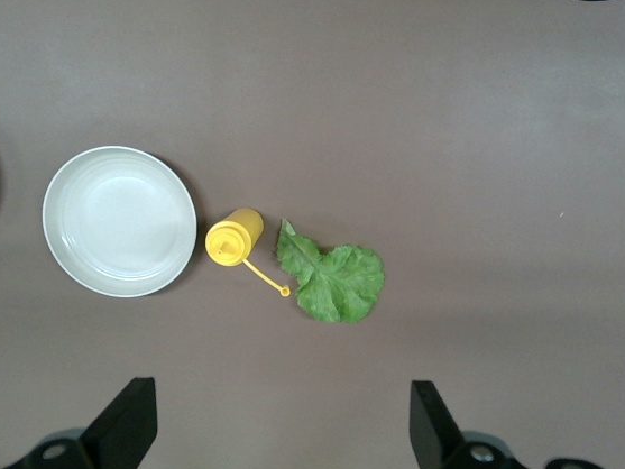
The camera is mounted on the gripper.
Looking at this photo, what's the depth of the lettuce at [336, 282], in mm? Approximately 582 mm.
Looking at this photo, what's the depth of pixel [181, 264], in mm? Approximately 574 mm.
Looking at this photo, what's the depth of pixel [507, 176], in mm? Approximately 574 mm.
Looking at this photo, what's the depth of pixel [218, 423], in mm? Approximately 637 mm.
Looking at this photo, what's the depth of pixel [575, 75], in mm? Approximately 550 mm.
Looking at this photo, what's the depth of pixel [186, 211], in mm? Approximately 564 mm.
